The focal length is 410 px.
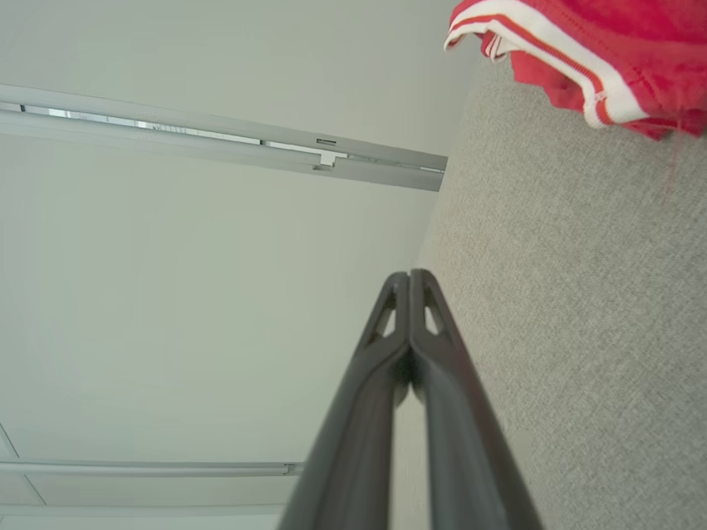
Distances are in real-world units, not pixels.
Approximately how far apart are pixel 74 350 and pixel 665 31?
1.01m

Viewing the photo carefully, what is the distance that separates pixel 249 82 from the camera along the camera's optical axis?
0.62 meters

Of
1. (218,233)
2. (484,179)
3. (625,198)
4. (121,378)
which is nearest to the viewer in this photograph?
(625,198)

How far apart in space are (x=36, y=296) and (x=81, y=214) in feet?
0.67

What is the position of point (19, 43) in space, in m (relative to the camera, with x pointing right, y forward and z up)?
(-0.465, 0.588, 0.309)

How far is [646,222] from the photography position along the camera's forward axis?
0.15 meters

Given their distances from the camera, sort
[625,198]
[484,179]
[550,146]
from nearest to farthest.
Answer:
[625,198], [550,146], [484,179]

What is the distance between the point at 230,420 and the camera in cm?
98.6

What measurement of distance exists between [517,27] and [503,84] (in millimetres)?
134

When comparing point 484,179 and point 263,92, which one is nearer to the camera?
point 484,179

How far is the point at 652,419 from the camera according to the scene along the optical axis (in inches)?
5.59

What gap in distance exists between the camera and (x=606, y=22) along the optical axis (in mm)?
126

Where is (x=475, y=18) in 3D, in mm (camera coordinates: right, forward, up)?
(59, 188, 119)

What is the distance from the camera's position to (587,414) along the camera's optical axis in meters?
0.17

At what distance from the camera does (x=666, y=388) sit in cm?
13.7

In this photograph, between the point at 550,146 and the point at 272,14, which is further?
the point at 272,14

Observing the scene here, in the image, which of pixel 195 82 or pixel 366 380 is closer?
pixel 366 380

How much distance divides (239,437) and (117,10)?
0.88m

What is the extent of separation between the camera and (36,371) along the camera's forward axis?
89.0 centimetres

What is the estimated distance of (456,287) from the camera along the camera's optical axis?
0.33 metres

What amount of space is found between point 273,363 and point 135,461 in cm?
45.4

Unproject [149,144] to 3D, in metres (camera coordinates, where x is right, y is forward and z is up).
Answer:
(-0.313, 0.662, 0.189)

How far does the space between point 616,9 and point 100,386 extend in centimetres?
105.0
